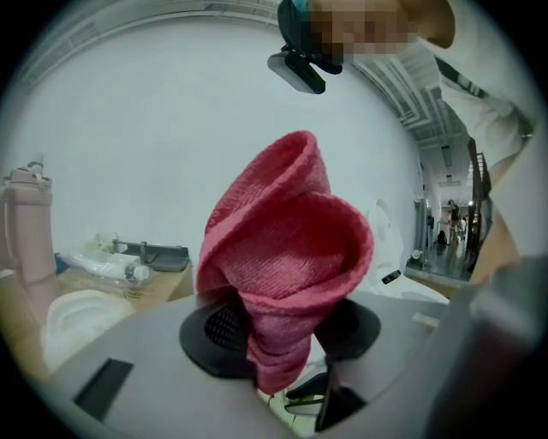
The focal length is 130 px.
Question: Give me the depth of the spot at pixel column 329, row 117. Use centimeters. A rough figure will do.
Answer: 68 cm or so.

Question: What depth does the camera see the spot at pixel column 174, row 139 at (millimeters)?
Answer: Looks like 437 mm.

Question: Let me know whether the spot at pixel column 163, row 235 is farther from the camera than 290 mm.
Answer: Yep.

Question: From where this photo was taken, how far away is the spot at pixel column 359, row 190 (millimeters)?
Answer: The depth is 751 mm.

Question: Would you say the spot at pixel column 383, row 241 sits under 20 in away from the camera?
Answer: Nope.

